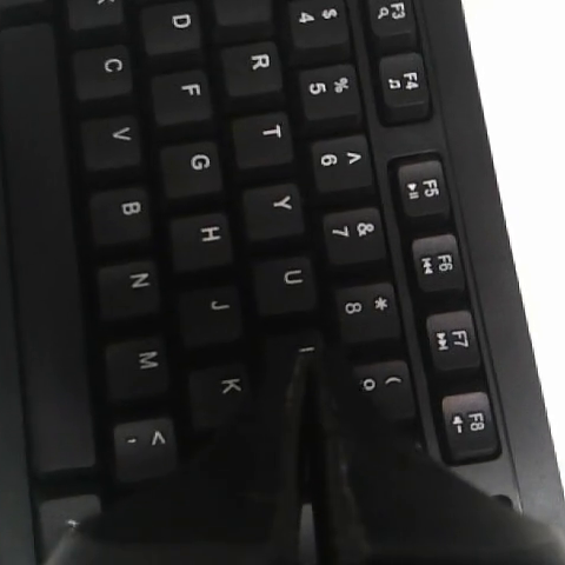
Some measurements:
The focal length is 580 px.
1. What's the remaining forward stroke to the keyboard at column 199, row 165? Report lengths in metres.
about 0.048 m
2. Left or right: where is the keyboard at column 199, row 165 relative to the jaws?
left
